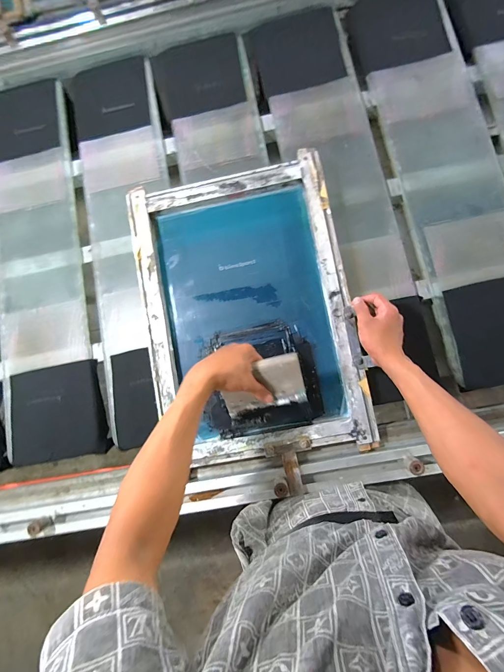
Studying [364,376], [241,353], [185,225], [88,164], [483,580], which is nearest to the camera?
[483,580]

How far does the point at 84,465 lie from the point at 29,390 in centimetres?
82.1

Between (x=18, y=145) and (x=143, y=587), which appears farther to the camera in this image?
(x=18, y=145)

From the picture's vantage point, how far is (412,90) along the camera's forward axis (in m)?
0.608

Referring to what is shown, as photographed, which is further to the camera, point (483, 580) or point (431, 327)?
point (431, 327)

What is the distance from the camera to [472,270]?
1.908 feet

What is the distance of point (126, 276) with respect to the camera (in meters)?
0.640

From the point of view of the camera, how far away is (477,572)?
0.808 feet

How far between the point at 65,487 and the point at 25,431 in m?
0.141

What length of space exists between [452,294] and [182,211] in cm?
59.3

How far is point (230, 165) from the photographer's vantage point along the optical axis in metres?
0.651

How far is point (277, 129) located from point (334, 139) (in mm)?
123

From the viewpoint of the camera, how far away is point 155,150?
66.8 centimetres

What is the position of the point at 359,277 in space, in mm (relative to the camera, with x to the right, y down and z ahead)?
(210, -114, 587)

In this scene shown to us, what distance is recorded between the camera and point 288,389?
0.472 m

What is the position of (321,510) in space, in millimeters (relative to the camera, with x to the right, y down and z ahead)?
(98, 248, 427)

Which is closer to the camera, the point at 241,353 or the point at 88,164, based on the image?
the point at 241,353

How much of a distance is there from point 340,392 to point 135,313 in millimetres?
443

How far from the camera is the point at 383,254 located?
599 mm

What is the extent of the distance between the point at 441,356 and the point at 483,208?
0.293 m

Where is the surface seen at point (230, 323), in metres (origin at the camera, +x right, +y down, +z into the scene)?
(-0.042, -0.024, 0.594)

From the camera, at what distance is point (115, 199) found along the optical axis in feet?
2.179

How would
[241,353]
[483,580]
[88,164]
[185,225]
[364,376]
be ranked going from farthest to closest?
[88,164] > [185,225] > [364,376] > [241,353] > [483,580]
